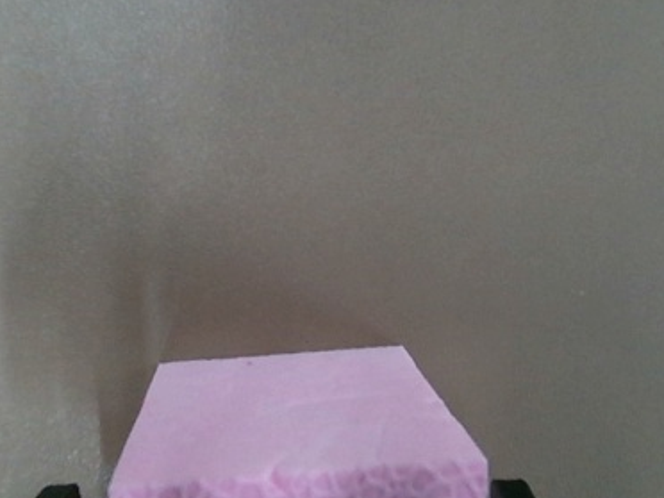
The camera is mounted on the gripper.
<question>What's the range from the camera to the pink block at [298, 497]?</question>
<answer>10.8 centimeters.</answer>
<question>how far left-right is the pink block at [298, 497] relative to the hand</question>
<answer>Right 0.5 centimeters.</answer>
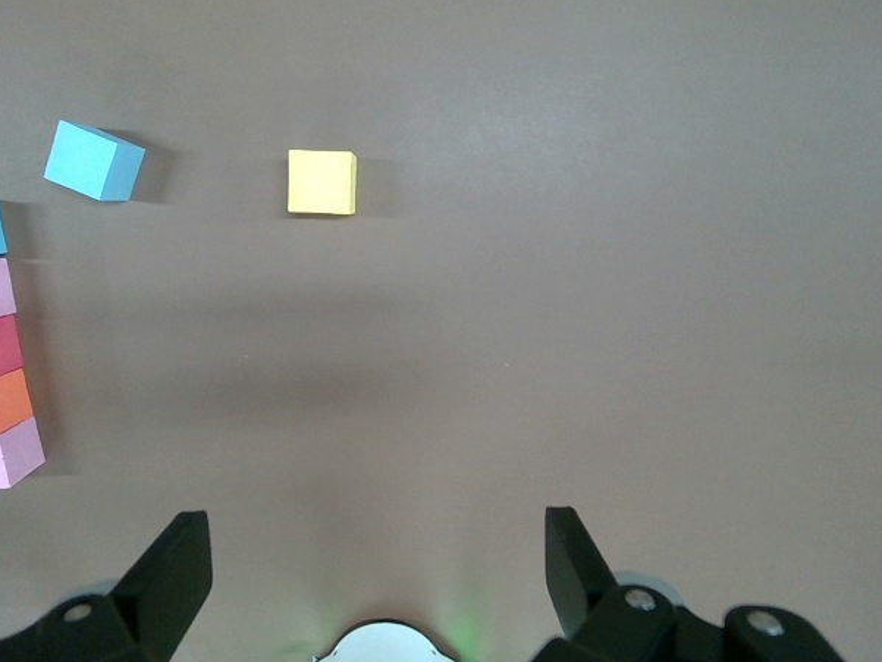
<question>What's the range from the camera to the yellow block at [322, 176]?</question>
<answer>55.6 centimeters.</answer>
<question>how far left-right is the yellow block at [322, 176] relative to the hand</question>
<answer>Left 7.7 centimeters.</answer>
